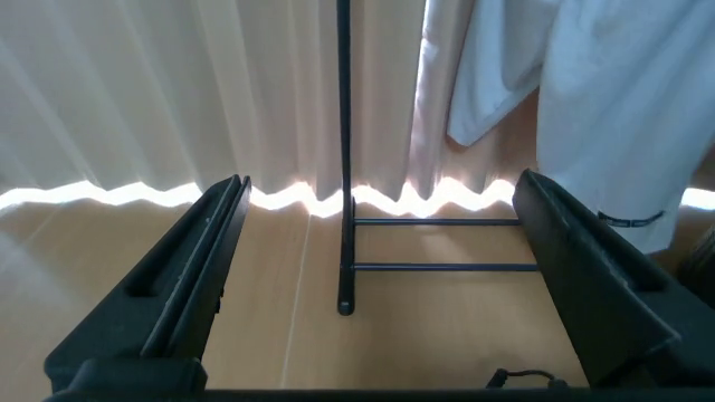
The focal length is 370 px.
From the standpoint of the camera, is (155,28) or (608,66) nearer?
(608,66)

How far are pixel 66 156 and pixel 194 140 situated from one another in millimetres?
453

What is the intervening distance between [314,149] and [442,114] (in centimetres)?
36.4

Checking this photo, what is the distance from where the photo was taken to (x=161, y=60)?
2.806 ft

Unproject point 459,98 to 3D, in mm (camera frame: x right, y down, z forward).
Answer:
(257, -243, 886)

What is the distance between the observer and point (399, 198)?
1.088 m

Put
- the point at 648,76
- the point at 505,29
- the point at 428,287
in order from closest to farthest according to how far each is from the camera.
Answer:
the point at 648,76, the point at 505,29, the point at 428,287

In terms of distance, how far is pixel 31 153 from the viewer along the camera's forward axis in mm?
1099

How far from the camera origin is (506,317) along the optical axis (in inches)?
32.90

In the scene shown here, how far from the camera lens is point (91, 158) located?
109.5 cm

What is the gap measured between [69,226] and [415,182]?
1.072 m

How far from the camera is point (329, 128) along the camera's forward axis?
965mm

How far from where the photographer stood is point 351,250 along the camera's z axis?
953 millimetres

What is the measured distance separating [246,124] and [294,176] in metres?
0.220

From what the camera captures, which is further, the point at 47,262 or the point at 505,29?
the point at 47,262

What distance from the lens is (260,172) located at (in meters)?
1.078

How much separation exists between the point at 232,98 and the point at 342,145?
1.190 ft

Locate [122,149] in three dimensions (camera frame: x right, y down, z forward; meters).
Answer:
(-0.683, -0.144, 1.062)

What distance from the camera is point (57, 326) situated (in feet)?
2.843

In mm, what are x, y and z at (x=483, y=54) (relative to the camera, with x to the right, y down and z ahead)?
(282, -316, 793)

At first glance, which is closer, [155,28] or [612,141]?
[612,141]

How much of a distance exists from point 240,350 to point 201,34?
2.422 feet

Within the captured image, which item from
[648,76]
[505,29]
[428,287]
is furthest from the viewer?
[428,287]
